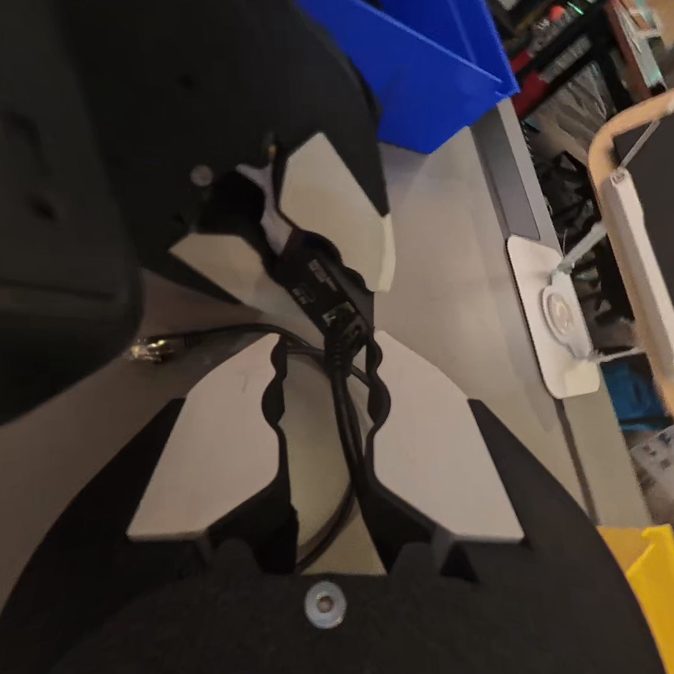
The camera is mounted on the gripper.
Find the distance between the yellow bin at (668, 621) and the camera.
[A] 22 inches
[B] 5 inches
[C] 10 inches
Answer: C
I'm trying to figure out if the blue bin at (408, 61) or the plug at (341, 339) is closer to the camera. Which?
[A] the blue bin
[B] the plug
Answer: B
the round fitting at (551, 307) further than 12 inches from cam
[A] Yes
[B] No
Answer: A
Determine whether the grey worktop at (444, 227) or the switch at (329, 290) is closer to the camera.
[A] the grey worktop
[B] the switch
Answer: B
Please report the distance between the lens and the spot at (201, 559).
[A] 2 inches
[B] 1 inch
[C] 5 inches
Answer: A
